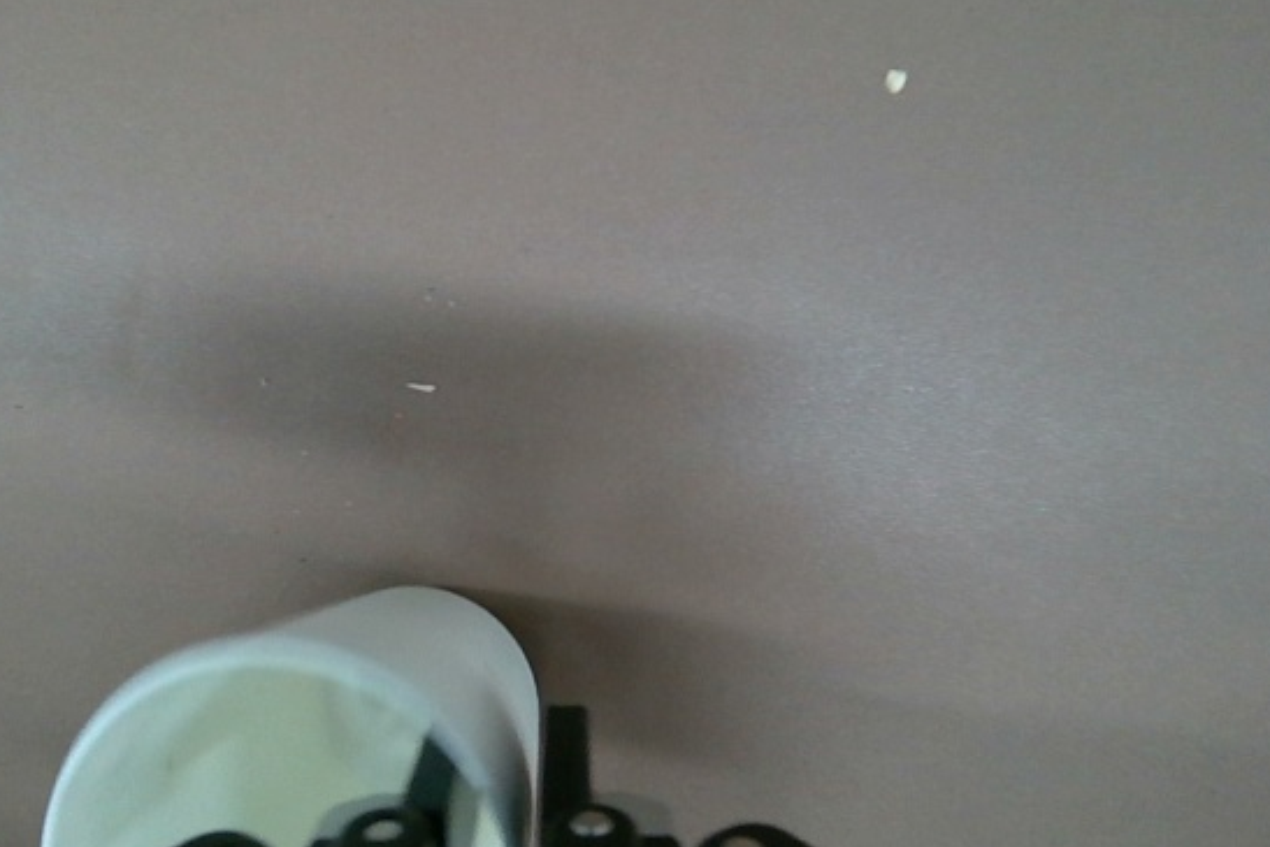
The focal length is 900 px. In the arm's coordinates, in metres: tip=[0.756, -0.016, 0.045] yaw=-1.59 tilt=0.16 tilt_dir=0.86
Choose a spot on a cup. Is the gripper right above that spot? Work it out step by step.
Cup: at (263, 759)
Where the gripper would land: (534, 699)
Offset right in the picture ≈ -0.050 m
Offset up in the picture ≈ -0.005 m
Picture right, in the arm's axes = (cos(yaw), sin(yaw)) = (cos(-1.59), sin(-1.59)) = (-0.019, -1.000)
Picture up, in the arm's axes = (-sin(yaw), cos(yaw)) = (1.000, -0.019)
Move = offset right · picture right + offset up · picture up = -0.050 · (-0.019, -1.000) + (-0.005) · (1.000, -0.019) = (-0.004, 0.050) m
Target = tip + move = (0.756, -0.016) + (-0.004, 0.050) = (0.752, 0.034) m
Length of the move = √((-0.004)² + 0.050²) = 0.050 m
Lined up (within 0.02 m)? 0.050 ≥ 0.02, so no
